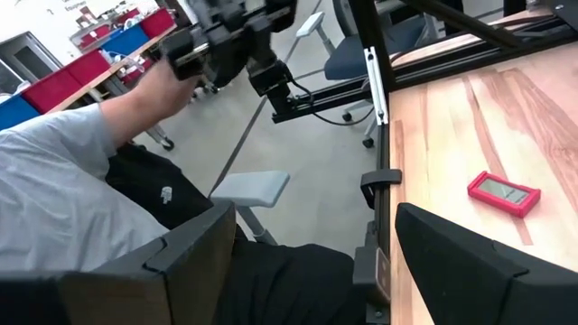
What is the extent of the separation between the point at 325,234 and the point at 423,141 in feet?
3.699

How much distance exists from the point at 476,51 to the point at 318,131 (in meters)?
1.720

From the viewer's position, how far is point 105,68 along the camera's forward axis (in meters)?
2.750

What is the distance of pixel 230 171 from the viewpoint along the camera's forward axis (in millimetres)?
2420

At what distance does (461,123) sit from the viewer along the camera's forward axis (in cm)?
46.6

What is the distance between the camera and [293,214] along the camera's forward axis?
1.737 meters

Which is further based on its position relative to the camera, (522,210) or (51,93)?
(51,93)

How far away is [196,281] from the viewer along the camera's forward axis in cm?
7.3

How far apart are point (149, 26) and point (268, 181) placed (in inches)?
127.20

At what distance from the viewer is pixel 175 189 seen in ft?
2.853

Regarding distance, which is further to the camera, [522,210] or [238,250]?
[238,250]

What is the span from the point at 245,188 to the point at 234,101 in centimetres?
306.0

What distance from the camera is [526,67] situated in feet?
1.618

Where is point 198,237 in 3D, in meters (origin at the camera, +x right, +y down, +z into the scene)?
(-0.023, 0.019, 0.074)

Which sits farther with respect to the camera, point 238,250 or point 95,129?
point 238,250

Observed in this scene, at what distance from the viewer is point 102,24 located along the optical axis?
451.9 cm

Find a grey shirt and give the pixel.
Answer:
(81, 181)

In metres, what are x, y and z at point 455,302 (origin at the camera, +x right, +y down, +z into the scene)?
(0.042, 0.036, 0.074)
